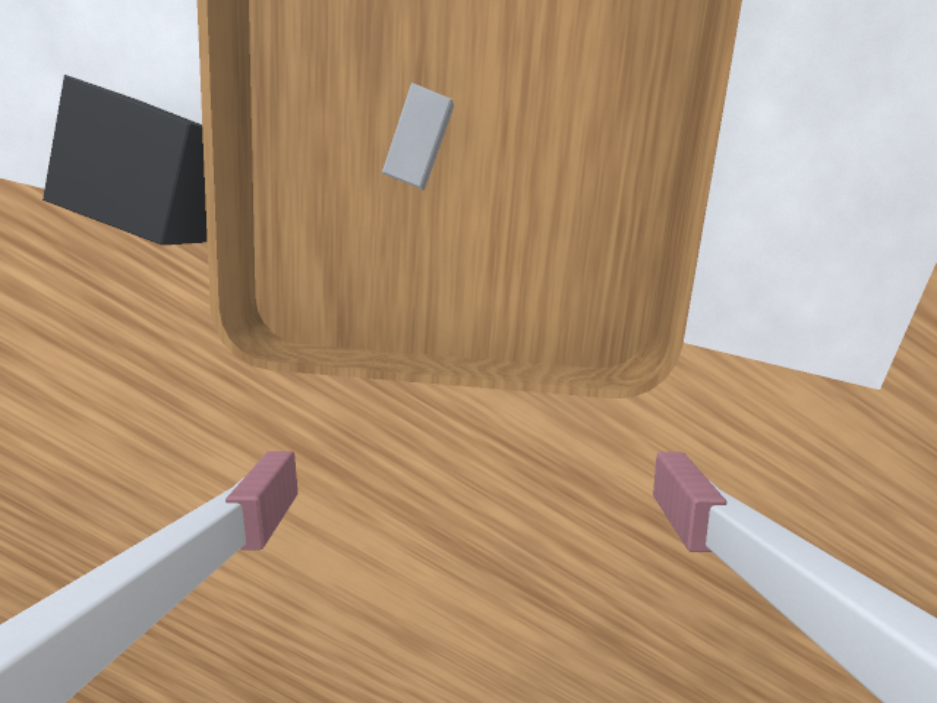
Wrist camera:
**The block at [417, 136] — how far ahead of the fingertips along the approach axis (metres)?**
0.173

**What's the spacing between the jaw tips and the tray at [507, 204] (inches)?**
8.0

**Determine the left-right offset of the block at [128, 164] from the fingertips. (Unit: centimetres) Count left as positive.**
16.5

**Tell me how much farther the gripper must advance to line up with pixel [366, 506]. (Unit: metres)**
0.194

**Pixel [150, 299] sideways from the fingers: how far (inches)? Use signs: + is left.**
7.7

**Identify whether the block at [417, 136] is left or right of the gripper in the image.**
left

